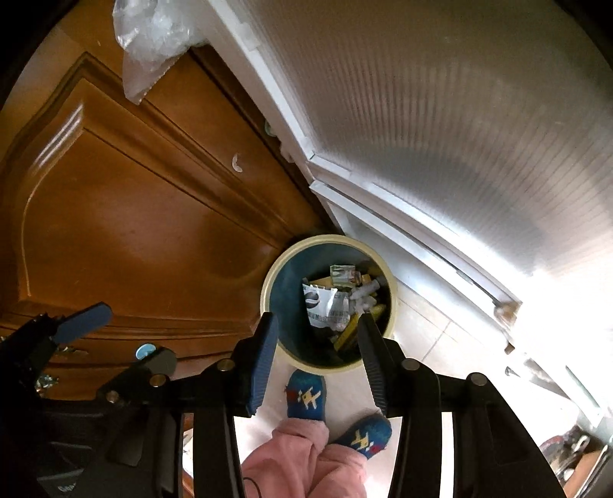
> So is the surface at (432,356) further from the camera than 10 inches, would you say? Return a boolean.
true
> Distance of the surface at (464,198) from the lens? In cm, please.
12.8 centimeters
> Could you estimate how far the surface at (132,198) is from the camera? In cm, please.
16.6 centimeters
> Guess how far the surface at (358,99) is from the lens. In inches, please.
4.7 inches
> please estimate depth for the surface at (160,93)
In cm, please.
12.3 centimeters
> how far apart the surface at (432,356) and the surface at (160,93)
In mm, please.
682 millimeters
